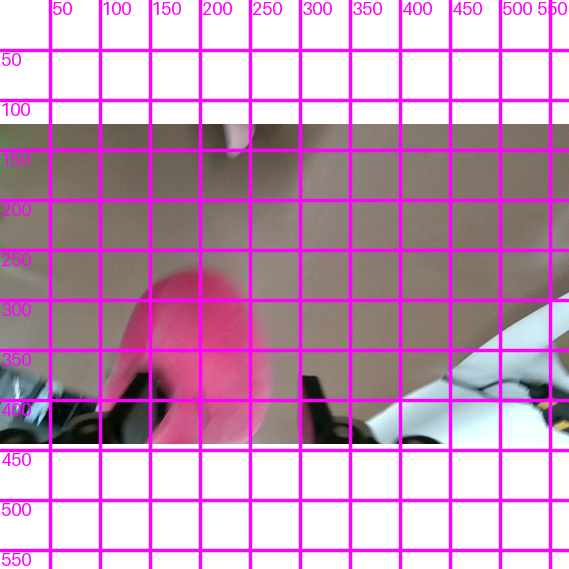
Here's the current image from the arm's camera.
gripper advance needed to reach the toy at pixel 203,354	0.4 inches
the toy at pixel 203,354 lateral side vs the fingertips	left
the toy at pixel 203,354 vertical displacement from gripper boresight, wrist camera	up: 0.8 inches
